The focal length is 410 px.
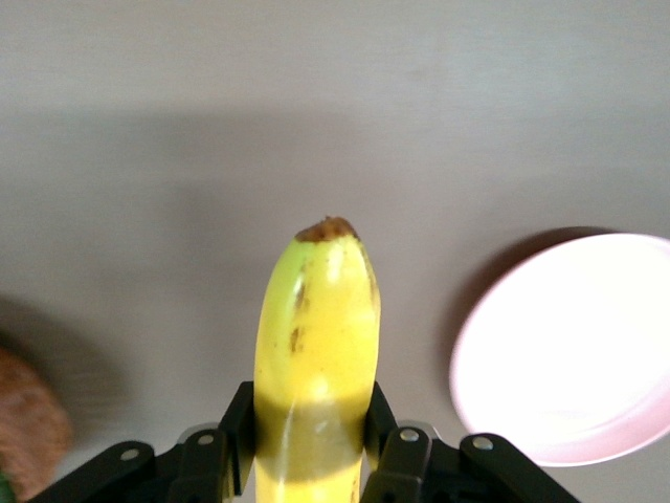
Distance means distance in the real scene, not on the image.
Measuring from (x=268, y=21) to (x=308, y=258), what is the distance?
0.192 meters

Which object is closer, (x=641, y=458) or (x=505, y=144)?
(x=505, y=144)

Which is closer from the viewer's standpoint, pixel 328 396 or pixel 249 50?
pixel 328 396

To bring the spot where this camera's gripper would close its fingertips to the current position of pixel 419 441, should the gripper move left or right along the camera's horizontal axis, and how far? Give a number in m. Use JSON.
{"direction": "right", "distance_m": 0.034}

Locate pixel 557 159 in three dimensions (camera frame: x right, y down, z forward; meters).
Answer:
(0.145, -0.061, 0.265)

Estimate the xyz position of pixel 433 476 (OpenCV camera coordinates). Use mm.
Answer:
(25, 58, 105)

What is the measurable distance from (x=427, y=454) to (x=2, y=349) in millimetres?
346

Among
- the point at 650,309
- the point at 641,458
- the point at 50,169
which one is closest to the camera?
the point at 50,169

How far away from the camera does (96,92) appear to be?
0.816ft

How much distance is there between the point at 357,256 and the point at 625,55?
0.249 meters

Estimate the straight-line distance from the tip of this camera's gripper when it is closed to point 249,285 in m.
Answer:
0.144

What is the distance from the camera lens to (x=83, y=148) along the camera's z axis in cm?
26.0

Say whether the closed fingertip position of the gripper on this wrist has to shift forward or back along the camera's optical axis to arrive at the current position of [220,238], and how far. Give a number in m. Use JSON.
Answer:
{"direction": "forward", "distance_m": 0.117}

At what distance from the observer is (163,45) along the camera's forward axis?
0.789ft

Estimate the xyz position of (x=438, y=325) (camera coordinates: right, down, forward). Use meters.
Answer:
(0.075, 0.054, 0.304)

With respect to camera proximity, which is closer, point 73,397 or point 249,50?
point 249,50

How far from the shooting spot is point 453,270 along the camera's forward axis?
0.290m

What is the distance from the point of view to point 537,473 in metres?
0.096

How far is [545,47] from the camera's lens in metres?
0.243

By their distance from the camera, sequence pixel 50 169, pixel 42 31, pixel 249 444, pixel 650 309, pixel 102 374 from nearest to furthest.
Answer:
pixel 249 444, pixel 42 31, pixel 50 169, pixel 650 309, pixel 102 374

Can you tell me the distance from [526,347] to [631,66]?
19.7cm

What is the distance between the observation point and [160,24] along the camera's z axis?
0.237 metres

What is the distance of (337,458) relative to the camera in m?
0.121

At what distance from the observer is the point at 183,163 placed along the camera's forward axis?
0.264 metres

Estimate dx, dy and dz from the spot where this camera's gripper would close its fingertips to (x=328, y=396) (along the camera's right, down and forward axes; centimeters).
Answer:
(0.8, -2.0, -5.1)

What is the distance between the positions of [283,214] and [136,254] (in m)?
0.108

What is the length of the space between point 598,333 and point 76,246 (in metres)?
0.383
